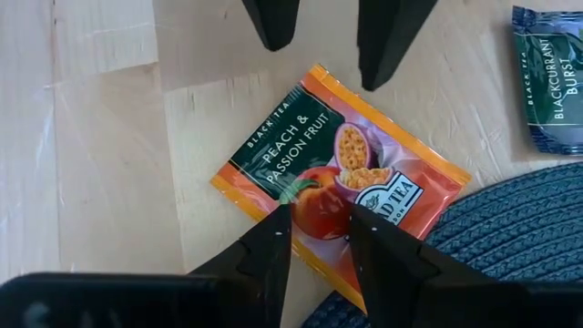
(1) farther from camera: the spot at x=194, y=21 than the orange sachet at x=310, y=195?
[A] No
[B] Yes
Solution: B
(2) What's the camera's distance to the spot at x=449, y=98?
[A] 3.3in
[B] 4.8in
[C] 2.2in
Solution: B
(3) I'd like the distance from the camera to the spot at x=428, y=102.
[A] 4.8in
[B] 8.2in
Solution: A
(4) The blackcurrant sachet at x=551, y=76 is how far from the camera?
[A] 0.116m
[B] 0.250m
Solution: A
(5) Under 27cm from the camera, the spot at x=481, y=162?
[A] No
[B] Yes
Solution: B
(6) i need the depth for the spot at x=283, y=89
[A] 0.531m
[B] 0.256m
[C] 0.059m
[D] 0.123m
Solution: D
